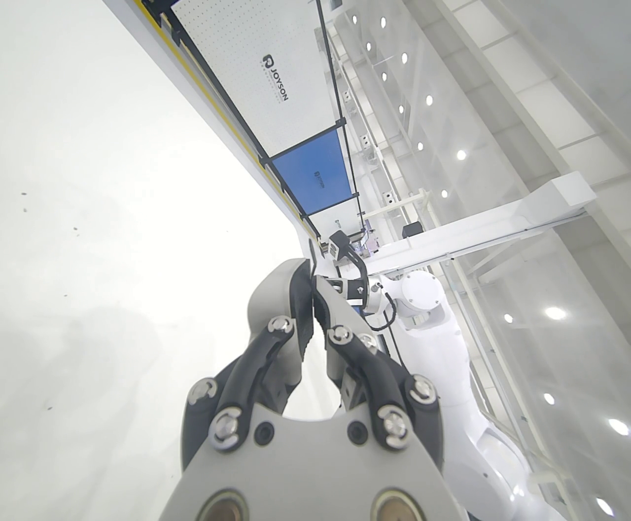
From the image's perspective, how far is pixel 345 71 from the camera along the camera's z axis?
5.04 meters

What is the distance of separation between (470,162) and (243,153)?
354.9 centimetres

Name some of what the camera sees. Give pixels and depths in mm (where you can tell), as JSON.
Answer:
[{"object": "desk", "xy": [97, 196], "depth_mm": 181}, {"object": "black strip", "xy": [311, 253]}]

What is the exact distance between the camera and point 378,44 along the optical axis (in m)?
4.52

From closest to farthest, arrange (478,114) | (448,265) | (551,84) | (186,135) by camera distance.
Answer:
(186,135)
(551,84)
(478,114)
(448,265)

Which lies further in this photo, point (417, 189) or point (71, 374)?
point (417, 189)

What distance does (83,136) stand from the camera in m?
0.18

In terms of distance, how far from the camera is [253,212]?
0.48m

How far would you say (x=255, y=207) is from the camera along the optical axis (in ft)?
1.65

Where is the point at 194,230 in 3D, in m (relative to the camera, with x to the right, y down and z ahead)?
(-0.146, -0.056, 0.289)

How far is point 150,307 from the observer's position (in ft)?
0.66

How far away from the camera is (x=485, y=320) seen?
14.266ft

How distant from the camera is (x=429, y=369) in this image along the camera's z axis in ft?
1.25

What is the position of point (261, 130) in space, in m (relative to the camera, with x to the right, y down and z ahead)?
(-0.427, -1.282, 2.011)

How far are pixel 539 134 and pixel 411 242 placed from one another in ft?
5.85

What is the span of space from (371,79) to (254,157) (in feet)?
15.53

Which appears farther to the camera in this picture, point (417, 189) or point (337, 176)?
point (417, 189)

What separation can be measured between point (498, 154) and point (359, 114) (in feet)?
10.07
